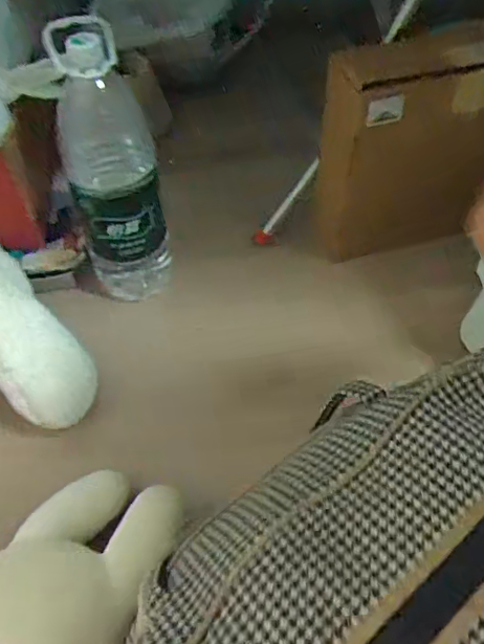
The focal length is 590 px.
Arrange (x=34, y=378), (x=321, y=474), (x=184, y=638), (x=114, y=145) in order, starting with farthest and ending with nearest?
(x=114, y=145), (x=34, y=378), (x=321, y=474), (x=184, y=638)

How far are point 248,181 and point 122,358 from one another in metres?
0.332

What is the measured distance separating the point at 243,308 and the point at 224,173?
225 mm

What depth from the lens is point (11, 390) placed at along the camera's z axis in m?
0.603

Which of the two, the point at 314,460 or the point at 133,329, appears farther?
the point at 133,329

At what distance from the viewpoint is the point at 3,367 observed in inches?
23.22

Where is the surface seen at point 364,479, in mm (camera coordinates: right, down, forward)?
(77, 99, 371)

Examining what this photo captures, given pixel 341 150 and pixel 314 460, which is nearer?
pixel 314 460

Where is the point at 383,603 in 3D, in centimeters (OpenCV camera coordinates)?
(7.5, 15.0, 31.3)

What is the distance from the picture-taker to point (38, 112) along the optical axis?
651 millimetres

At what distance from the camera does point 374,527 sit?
1.123ft

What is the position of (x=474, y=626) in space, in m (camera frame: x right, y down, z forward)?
(0.118, 0.155, 0.300)

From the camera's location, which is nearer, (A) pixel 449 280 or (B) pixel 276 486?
(B) pixel 276 486

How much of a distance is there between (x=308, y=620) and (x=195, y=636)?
0.224 feet

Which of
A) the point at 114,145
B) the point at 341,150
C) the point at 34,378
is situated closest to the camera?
the point at 34,378

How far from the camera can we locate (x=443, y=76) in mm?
641

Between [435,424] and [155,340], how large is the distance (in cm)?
47.1

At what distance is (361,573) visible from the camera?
326 mm

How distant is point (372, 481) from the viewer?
36.7cm

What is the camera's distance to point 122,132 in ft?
2.160

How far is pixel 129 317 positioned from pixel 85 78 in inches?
12.23

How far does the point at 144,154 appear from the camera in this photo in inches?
26.90

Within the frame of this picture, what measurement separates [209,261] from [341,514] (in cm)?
46.0
